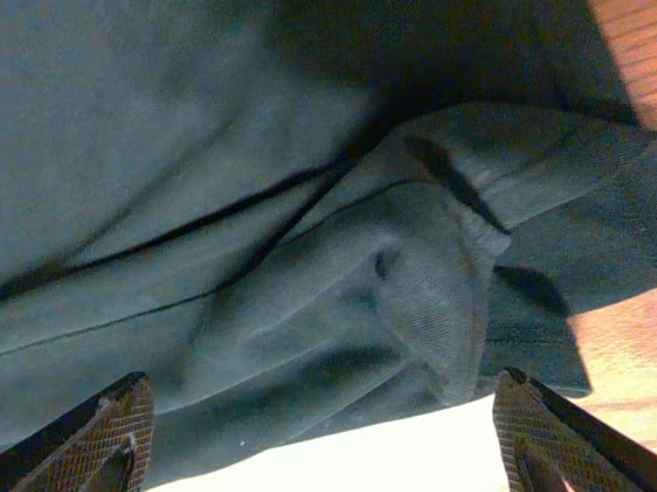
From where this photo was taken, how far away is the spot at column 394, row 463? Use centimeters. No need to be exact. 21 centimeters
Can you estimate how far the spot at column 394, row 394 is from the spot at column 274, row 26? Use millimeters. 148 millimeters
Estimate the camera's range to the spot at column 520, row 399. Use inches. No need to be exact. 3 inches
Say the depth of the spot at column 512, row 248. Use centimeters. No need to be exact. 17 centimeters
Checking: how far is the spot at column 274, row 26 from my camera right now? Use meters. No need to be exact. 0.15 meters
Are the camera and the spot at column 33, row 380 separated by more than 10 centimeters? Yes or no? yes
